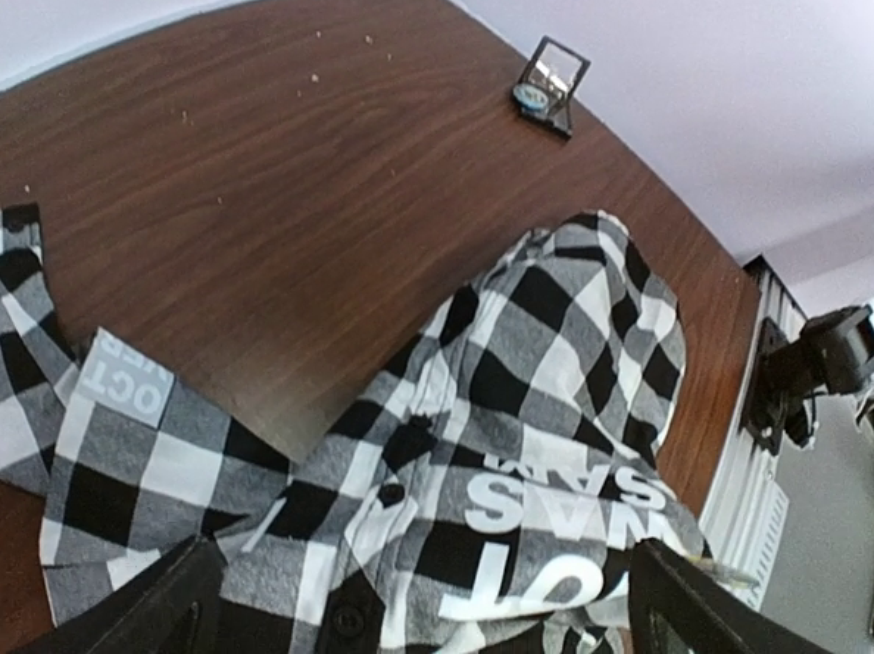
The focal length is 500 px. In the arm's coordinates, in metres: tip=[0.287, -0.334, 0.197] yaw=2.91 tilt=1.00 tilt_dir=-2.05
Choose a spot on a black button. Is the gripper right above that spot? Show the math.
Black button: at (349, 623)
Spot straight below the gripper: (332, 572)
Offset right in the image: about 0.007 m
Offset up in the image: about -0.020 m
Image right, in the arm's axes = (cos(yaw), sin(yaw)) = (cos(2.91), sin(2.91)) = (-0.973, 0.230)
Image up, in the arm's axes = (-sin(yaw), cos(yaw)) = (-0.230, -0.973)
Move = offset right * image right + offset up * image up = 0.007 * (-0.973, 0.230) + (-0.020) * (-0.230, -0.973) = (-0.002, 0.021) m
New position = tip + move = (0.287, -0.334) + (-0.002, 0.021) = (0.285, -0.313) m
Distance to move = sqrt((-0.002)^2 + 0.021^2) = 0.021 m
Lined up (within 0.02 m)? 0.021 >= 0.02, so no
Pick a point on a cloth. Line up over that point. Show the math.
Cloth: at (467, 515)
Spot straight below the gripper: (332, 572)
Offset right in the image: about 0.055 m
Offset up in the image: about 0.026 m
Image right, in the arm's axes = (cos(yaw), sin(yaw)) = (cos(2.91), sin(2.91)) = (-0.973, 0.230)
Image up, in the arm's axes = (-sin(yaw), cos(yaw)) = (-0.230, -0.973)
Move = offset right * image right + offset up * image up = 0.055 * (-0.973, 0.230) + 0.026 * (-0.230, -0.973) = (-0.059, -0.013) m
New position = tip + move = (0.287, -0.334) + (-0.059, -0.013) = (0.228, -0.347) m
Distance to move = sqrt((-0.059)^2 + (-0.013)^2) = 0.060 m
Lined up to begin with (within 0.02 m)? 0.060 >= 0.02, so no
